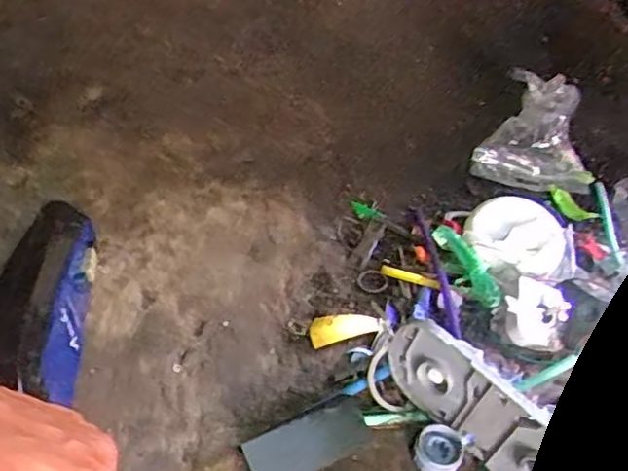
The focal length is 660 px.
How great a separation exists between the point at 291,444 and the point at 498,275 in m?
0.242

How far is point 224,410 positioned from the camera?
0.537 m

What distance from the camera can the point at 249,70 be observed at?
2.916ft

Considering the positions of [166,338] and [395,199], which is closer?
[166,338]

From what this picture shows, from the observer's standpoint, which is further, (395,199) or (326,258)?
(395,199)

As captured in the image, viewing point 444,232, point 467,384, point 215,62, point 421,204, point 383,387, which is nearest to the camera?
point 467,384

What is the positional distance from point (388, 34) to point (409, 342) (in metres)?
0.532

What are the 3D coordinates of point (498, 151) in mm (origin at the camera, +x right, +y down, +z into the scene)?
(204, -93, 730)

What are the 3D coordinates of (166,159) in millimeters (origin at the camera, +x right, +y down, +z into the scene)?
(-164, -85, 737)

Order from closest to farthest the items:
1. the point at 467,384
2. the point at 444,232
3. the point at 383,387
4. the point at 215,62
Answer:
the point at 467,384, the point at 383,387, the point at 444,232, the point at 215,62

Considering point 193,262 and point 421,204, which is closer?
point 193,262

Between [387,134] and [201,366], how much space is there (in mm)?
365

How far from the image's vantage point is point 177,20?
0.978 metres

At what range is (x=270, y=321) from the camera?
0.597 meters

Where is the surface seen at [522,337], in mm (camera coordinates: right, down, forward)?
(173, 84, 548)

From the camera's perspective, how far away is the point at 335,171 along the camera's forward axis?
0.738 metres

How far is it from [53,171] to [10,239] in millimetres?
100

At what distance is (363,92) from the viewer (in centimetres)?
83.6

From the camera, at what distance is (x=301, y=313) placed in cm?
60.5

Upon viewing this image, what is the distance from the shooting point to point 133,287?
2.016 feet

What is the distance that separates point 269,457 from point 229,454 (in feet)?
0.143

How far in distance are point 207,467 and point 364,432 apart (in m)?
0.124

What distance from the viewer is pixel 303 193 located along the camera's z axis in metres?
0.718
